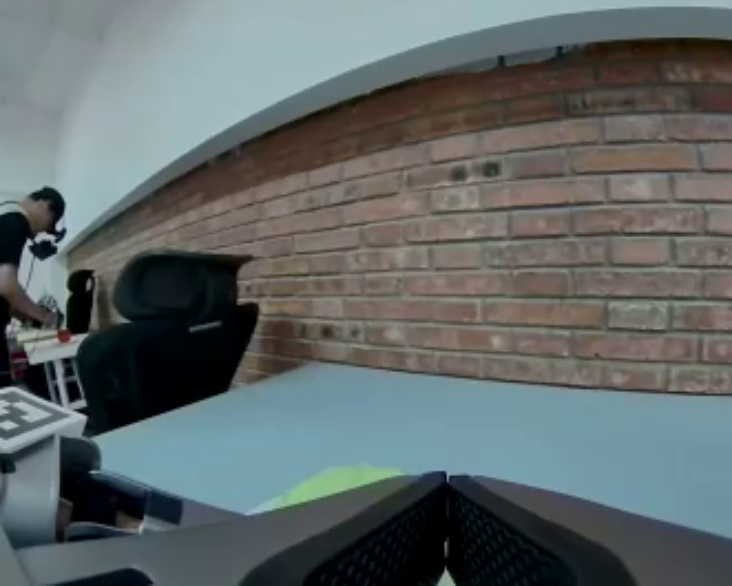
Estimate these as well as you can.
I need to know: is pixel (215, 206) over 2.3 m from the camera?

No.

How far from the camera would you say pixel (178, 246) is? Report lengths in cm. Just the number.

137.4

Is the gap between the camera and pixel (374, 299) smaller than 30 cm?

No.

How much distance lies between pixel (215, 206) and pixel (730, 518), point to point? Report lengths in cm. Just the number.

143.1

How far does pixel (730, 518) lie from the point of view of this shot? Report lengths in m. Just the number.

0.152

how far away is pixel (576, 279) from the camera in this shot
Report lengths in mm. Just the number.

518

